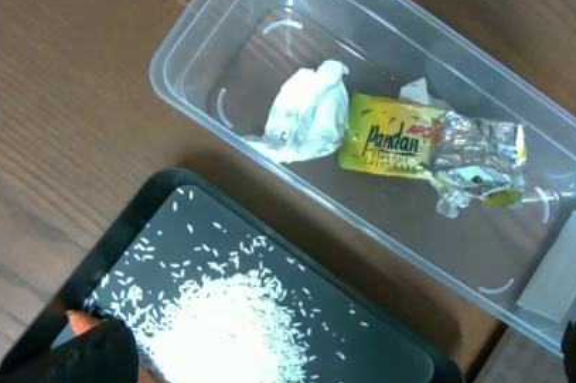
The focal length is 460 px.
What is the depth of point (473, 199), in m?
0.38
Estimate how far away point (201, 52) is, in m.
0.29
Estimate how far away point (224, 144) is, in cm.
35.4
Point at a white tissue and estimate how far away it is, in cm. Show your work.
Location: (307, 115)
Opposite edges: (279, 92), (342, 138)
Apparent size = √((342 − 279)² + (138 − 92)²) = 78 px
Actual size ≈ 5.6 cm
Distance from the camera = focal length × actual size ÷ apparent size = 460 × 5.6 ÷ 78 = 33.0 cm
